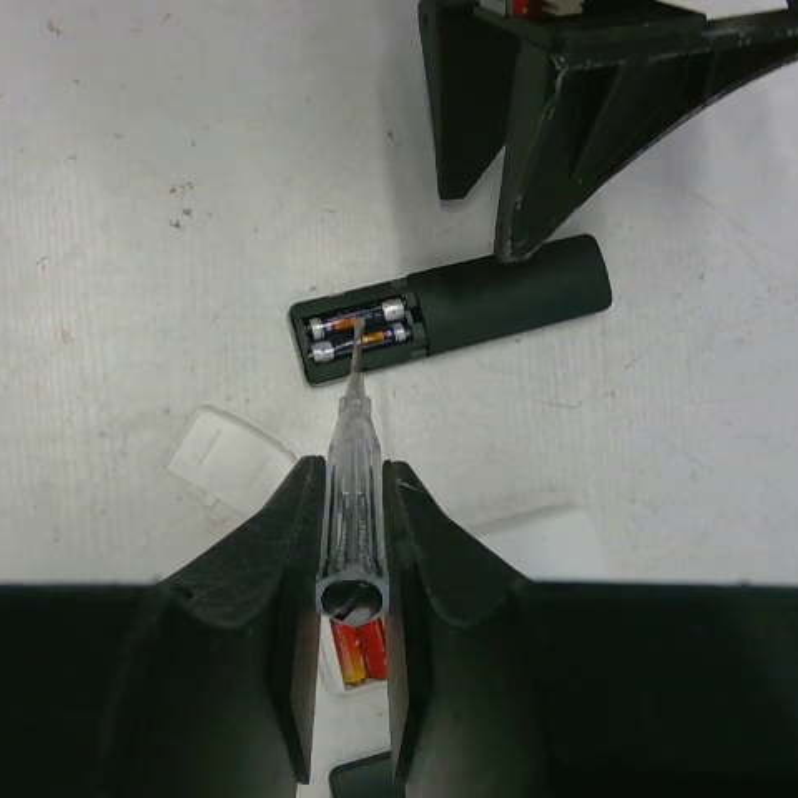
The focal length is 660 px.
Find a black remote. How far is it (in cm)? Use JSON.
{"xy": [504, 300], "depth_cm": 29.7}
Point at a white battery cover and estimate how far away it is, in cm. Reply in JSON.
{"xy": [228, 456], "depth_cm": 28.1}
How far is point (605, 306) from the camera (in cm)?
30.8
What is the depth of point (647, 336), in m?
0.324
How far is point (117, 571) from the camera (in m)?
0.270
